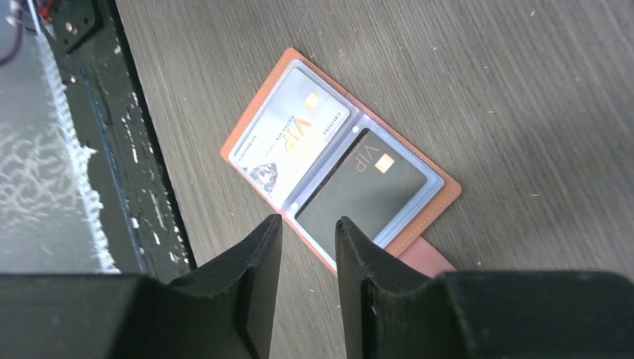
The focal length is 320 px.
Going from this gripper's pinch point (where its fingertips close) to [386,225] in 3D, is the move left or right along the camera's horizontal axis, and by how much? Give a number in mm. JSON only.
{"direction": "right", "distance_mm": 51}

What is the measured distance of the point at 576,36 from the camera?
17.2 centimetres

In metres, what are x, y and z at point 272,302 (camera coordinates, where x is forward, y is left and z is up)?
(0.114, 0.014, -0.042)

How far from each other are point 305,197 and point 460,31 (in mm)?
146

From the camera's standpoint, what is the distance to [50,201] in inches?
15.34

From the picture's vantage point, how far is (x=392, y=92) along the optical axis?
21.6 cm

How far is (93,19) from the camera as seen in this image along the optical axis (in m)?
0.33

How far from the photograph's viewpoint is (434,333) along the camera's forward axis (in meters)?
0.04

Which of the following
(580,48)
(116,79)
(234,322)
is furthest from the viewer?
(116,79)

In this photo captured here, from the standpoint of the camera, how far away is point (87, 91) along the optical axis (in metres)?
0.35

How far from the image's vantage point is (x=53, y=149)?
1.253 feet

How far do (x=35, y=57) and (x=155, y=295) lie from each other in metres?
0.50

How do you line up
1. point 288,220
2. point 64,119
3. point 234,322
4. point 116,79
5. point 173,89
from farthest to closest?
point 64,119, point 116,79, point 173,89, point 288,220, point 234,322

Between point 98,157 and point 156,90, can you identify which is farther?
point 98,157

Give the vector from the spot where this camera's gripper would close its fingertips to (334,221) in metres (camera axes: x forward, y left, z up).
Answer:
(0.077, -0.018, -0.009)

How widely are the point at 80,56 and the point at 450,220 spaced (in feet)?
1.34

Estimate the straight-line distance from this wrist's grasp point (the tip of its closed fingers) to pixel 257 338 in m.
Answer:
0.07

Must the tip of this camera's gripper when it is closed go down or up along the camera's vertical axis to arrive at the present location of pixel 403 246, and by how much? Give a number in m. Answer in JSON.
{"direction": "down", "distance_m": 0.023}

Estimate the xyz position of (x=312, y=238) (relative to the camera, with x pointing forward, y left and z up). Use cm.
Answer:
(23.5, 0.1, -4.0)

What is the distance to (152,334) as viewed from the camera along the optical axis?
0.123ft

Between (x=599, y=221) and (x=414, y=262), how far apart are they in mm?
102

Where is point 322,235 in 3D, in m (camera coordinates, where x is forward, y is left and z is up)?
(0.231, -0.007, -0.037)

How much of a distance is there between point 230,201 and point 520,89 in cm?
22.3

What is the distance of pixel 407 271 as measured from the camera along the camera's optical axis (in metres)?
0.08

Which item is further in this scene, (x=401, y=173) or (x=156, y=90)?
(x=156, y=90)

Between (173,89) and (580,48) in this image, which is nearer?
(580,48)

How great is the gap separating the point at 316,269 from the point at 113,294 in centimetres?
22.1
